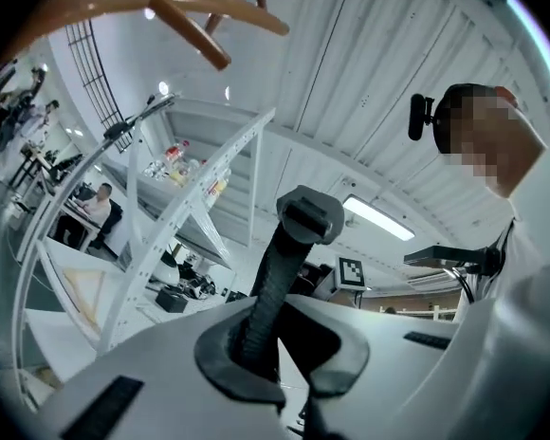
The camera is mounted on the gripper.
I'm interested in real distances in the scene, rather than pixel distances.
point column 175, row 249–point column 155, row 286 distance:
4.93 meters.
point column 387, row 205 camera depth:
1.81 meters.
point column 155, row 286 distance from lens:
0.63 meters.
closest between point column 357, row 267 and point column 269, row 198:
Point column 357, row 267.
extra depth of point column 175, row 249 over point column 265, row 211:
1.18 meters.
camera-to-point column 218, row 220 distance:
1.73 meters.
